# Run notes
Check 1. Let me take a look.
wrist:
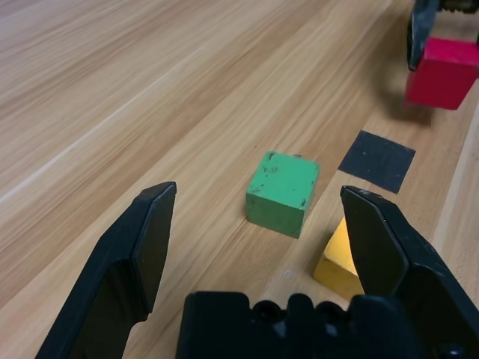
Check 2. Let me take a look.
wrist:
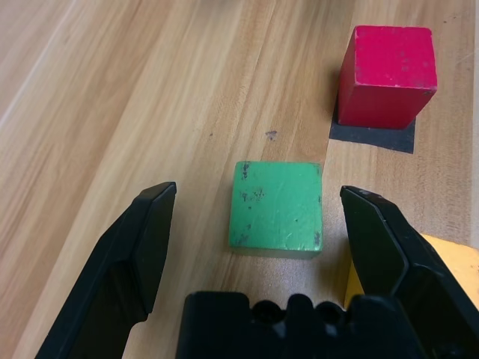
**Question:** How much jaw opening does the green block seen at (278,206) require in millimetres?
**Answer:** 40

